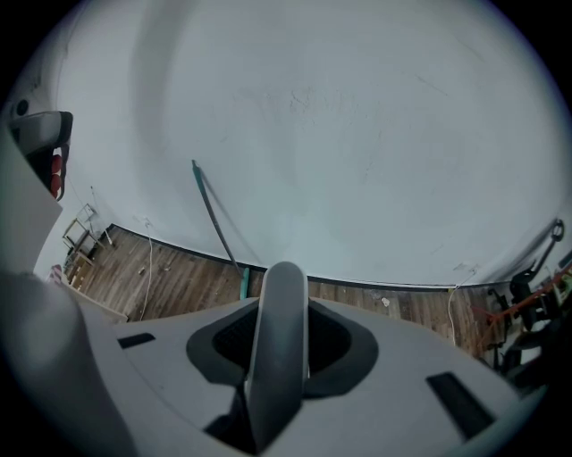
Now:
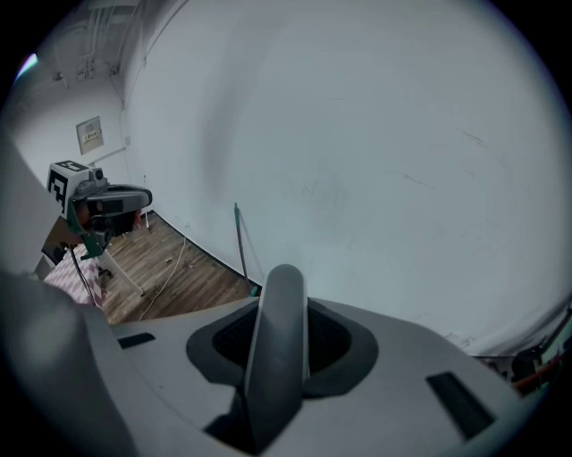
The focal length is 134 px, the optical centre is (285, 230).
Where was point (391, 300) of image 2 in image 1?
[410, 237]
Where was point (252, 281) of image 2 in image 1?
[241, 263]
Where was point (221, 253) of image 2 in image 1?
[195, 242]
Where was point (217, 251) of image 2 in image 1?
[190, 241]
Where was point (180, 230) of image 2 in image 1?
[144, 233]
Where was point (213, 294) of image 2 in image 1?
[201, 293]
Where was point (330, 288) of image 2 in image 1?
[339, 241]
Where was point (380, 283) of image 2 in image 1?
[399, 218]
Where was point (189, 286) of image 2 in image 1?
[172, 291]
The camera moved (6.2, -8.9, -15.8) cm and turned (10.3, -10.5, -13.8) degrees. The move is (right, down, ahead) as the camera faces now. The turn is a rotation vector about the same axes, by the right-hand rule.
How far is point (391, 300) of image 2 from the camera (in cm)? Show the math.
In image 1: (410, 237)
Lens distortion: too large to triangulate
Depth ≈ 45.3 cm
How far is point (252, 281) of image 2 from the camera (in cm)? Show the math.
In image 1: (241, 263)
Lens distortion: small
Corrected for the turn = (241, 263) rotated by (-10.3, 10.5, 13.8) degrees = (256, 279)
Disparity in x = 256 - 252 = 4 px, too small to triangulate
Depth ≈ 102.7 cm
